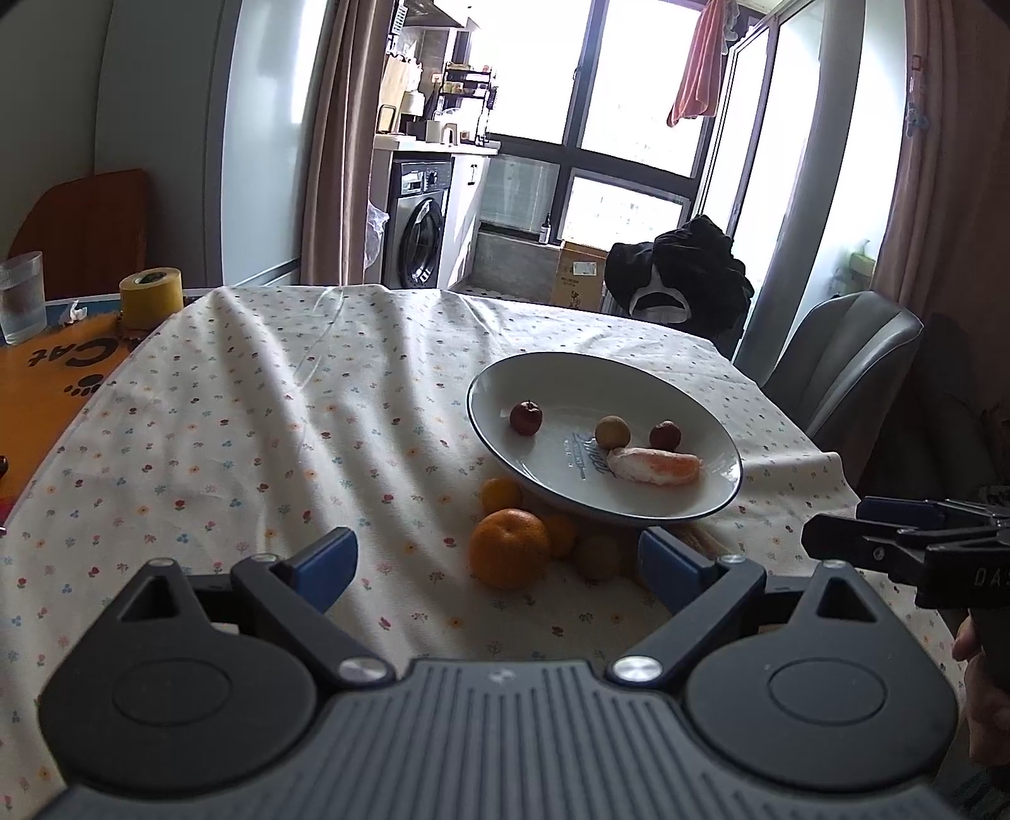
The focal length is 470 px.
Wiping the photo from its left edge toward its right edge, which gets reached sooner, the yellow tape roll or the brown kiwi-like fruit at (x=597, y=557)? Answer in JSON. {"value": "the yellow tape roll"}
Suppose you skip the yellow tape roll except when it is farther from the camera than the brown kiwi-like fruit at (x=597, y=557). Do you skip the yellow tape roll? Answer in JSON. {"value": "no"}
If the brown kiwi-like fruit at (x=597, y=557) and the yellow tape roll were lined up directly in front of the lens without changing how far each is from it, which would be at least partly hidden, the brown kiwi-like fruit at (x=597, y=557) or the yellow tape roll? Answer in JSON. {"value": "the yellow tape roll"}
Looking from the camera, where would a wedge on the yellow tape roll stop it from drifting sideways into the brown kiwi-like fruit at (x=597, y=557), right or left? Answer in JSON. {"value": "right"}
